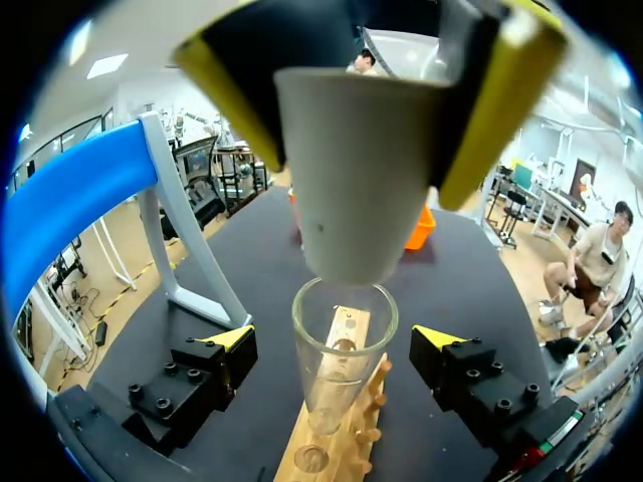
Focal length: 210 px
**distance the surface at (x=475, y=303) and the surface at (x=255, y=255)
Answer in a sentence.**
Measured point to point, the surface at (x=475, y=303) and the surface at (x=255, y=255) are 40.9 centimetres apart.

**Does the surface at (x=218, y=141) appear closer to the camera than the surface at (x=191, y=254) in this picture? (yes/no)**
No.

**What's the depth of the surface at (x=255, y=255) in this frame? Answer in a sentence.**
From the look of it, the surface at (x=255, y=255) is 38.2 centimetres from the camera.

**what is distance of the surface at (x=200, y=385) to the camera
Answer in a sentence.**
The distance from the camera to the surface at (x=200, y=385) comes out to 5.1 centimetres.

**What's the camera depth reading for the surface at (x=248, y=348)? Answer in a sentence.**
In this image, the depth of the surface at (x=248, y=348) is roughly 9.6 centimetres.

